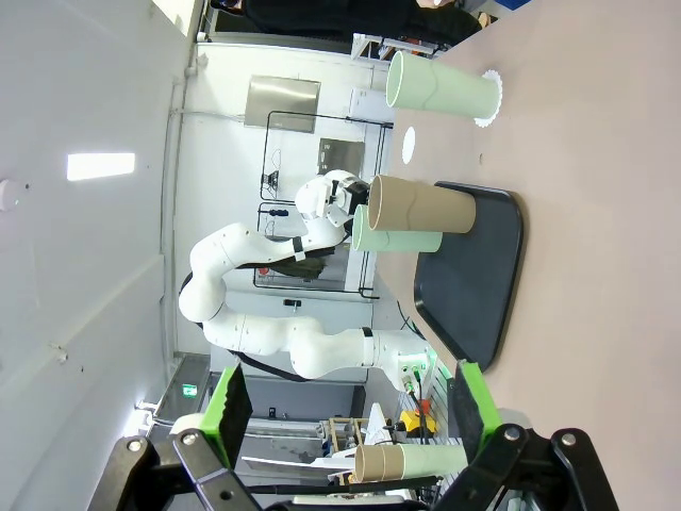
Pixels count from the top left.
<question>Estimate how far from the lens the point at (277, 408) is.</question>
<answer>5.128 m.</answer>
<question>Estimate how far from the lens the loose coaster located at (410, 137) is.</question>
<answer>0.943 m.</answer>
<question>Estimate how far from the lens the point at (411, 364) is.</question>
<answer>1.037 m.</answer>
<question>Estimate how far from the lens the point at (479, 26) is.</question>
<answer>2.000 m.</answer>
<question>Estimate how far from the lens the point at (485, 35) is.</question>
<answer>0.537 m.</answer>
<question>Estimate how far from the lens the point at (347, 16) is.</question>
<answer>1.938 m.</answer>
